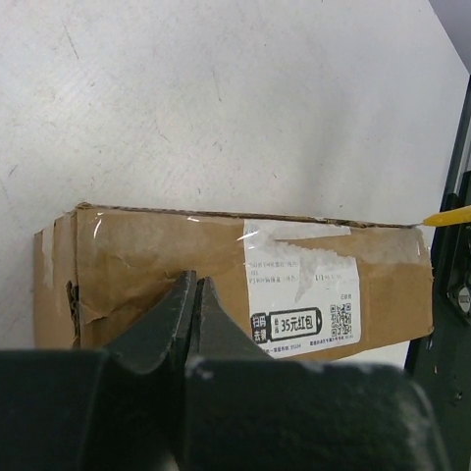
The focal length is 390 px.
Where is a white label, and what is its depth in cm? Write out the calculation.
Location: (303, 289)
Edge pixels: (298, 222), (308, 352)
Apparent span = √((308 − 298)² + (352 − 222)²) = 130 px
Physical span ≈ 6.1 cm
Depth = focal length × physical span / apparent span = 390 × 6.1 / 130 = 18.3 cm
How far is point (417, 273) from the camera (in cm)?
24.2
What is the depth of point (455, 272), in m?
0.431
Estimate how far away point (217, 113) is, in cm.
26.7
